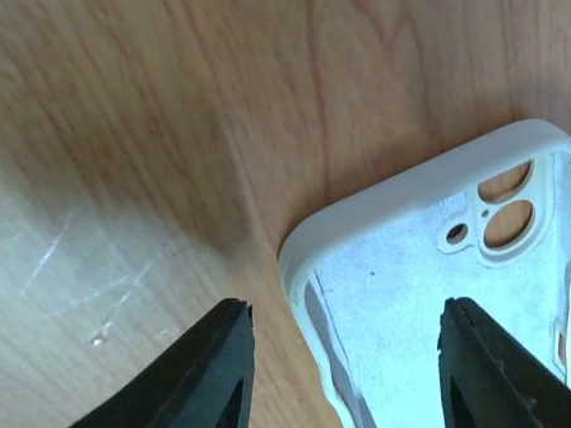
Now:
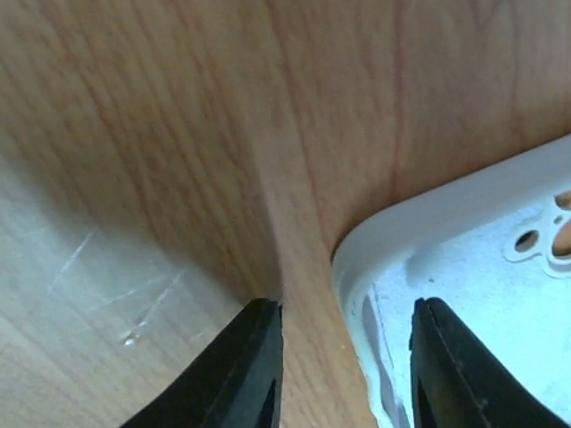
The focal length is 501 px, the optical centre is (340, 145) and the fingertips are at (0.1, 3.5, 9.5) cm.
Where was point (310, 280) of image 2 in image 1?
[260, 278]
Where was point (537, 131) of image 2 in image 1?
[453, 134]
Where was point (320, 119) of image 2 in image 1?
[253, 132]
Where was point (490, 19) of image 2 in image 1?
[394, 40]
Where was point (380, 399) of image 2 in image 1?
[335, 389]
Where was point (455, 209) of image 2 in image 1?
[382, 205]
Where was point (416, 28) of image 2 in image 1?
[329, 51]
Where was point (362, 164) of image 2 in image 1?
[296, 170]
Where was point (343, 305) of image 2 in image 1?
[289, 300]
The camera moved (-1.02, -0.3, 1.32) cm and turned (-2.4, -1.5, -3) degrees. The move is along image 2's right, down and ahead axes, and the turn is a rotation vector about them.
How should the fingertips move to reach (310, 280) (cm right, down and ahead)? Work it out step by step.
In image 1: (260, 278)
Lens distortion: small
With the camera's turn undone = (260, 278) rotated by (2.4, 1.5, 3) degrees = (268, 251)
Shift in x = 268 - 310 = -42 px
Pixels from centre = 268 - 340 = -72 px
Depth = (focal length * move right - pixels from centre * move ahead) / shift = (501 * (-1.02) - (-72) * 1.32) / (-42) = (-511.02 - (-95.04)) / (-42) = -415.98 / (-42) = 9.9 cm
Right of the camera = (x - centre x) * depth / focal length = (310 - 340) * 9.9 / 501 = -0.6 cm
Down from the camera = (y - centre y) * depth / focal length = (280 - 145) * 9.9 / 501 = 2.7 cm
Offset = (right, down, depth) - fingertips = (-0.6, 2.7, 9.9) - (0.1, 3.5, 9.5) = (-0.7, -0.8, 0.4) cm
If I closed now, would that point be between the fingertips? maybe
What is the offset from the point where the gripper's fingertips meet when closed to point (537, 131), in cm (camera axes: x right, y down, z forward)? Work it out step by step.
In image 1: (453, 134)
Lens distortion: small
With the camera's turn undone = (453, 134) rotated by (2.4, 1.5, 3) degrees = (468, 119)
Shift in x = 468 - 537 = -69 px
Pixels from centre = 468 - 340 = 128 px
Depth = (focal length * move right - pixels from centre * move ahead) / shift = (501 * (-1.02) - 128 * 1.32) / (-69) = (-511.02 - 168.96) / (-69) = -679.98 / (-69) = 9.9 cm
Right of the camera = (x - centre x) * depth / focal length = (537 - 340) * 9.9 / 501 = 3.9 cm
Down from the camera = (y - centre y) * depth / focal length = (131 - 145) * 9.9 / 501 = -0.3 cm
Offset = (right, down, depth) - fingertips = (3.9, -0.3, 9.9) - (0.1, 3.5, 9.5) = (3.8, -3.8, 0.4) cm
If I closed now, would that point be between the fingertips? no
